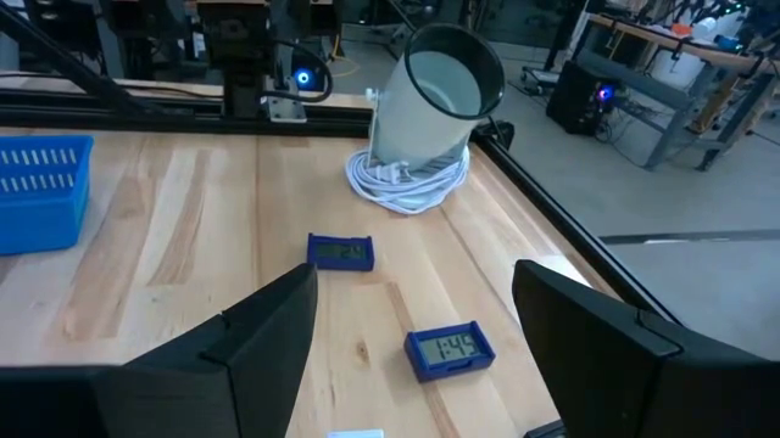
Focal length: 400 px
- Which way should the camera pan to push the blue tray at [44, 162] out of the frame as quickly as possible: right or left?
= right
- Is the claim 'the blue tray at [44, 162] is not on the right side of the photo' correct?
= yes
